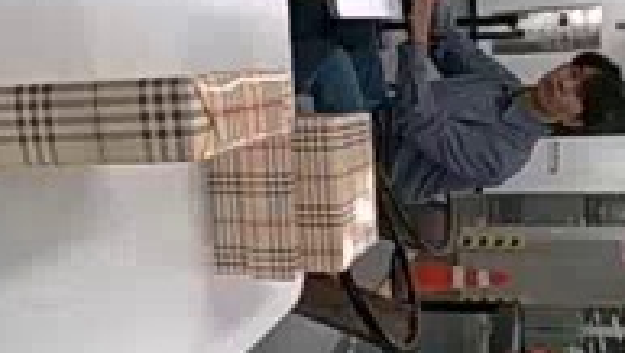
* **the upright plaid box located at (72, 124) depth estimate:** 26 cm
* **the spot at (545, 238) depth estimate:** 793 cm
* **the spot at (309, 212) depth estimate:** 46 cm
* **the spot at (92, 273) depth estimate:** 37 cm
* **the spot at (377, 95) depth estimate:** 213 cm
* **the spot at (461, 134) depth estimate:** 186 cm
